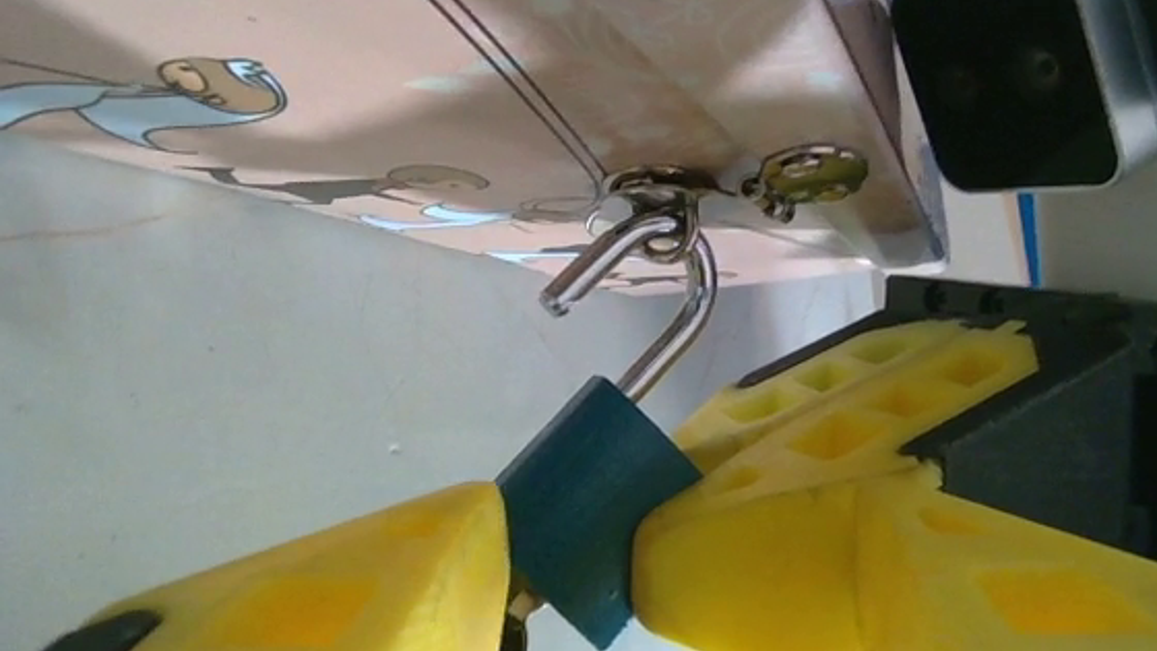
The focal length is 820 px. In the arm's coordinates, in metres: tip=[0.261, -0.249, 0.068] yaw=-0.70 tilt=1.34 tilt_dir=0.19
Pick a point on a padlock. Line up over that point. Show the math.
Padlock: at (589, 501)
Spot straight below the gripper: (571, 525)
Gap right in the image ≈ 0.002 m
Gap up in the image ≈ 0.003 m
Image right, in the arm's axes = (cos(yaw), sin(yaw)) = (cos(-0.70), sin(-0.70)) = (0.765, -0.644)
Image up, in the arm's axes = (-sin(yaw), cos(yaw)) = (0.644, 0.765)
Move = gap right * image right + gap up * image up = 0.002 * (0.765, -0.644) + 0.003 * (0.644, 0.765) = (0.003, 0.001) m
Goal = tip + move = (0.261, -0.249) + (0.003, 0.001) = (0.264, -0.248) m
Distance to move = sqrt(0.003^2 + 0.001^2) = 0.003 m
Already lined up (within 0.02 m)? 0.003 < 0.02, so yes
